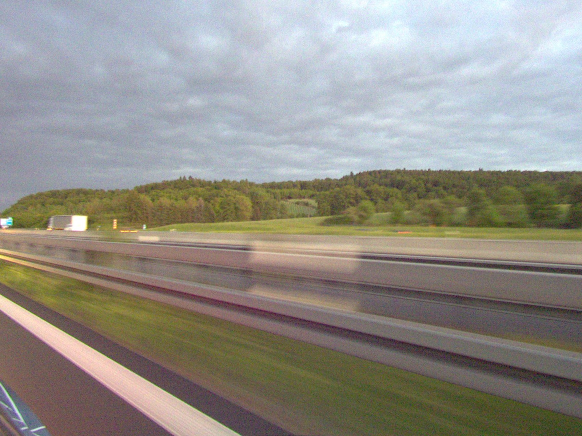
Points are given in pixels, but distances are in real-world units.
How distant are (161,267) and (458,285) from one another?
8095 mm

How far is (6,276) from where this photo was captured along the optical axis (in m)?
10.4

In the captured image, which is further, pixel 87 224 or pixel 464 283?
pixel 87 224

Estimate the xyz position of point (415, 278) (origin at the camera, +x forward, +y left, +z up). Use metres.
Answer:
(10.91, -3.78, -1.76)

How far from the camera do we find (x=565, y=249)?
1443 cm

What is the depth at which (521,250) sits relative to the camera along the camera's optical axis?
1546cm

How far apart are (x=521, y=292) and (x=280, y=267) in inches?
313

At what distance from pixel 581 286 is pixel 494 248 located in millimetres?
16006

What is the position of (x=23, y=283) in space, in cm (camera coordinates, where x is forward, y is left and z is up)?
(880, 642, -152)

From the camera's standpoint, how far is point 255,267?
14424 millimetres

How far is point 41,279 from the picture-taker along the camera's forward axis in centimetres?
940

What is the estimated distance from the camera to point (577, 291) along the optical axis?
2.05 meters

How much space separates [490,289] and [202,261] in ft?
39.6

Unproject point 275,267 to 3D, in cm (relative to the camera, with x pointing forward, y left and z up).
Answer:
(1403, 60, -187)

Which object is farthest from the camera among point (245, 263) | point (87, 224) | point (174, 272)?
point (87, 224)

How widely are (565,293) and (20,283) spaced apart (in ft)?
35.7

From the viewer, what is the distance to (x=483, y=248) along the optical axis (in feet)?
54.0

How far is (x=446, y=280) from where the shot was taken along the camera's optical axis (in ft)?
33.7

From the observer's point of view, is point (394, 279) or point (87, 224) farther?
point (87, 224)

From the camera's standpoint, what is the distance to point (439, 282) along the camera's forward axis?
1016 centimetres

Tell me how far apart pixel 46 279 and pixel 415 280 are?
10.2 meters

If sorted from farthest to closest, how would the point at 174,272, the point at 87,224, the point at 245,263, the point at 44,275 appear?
the point at 87,224 → the point at 245,263 → the point at 174,272 → the point at 44,275

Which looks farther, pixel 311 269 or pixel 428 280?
pixel 311 269
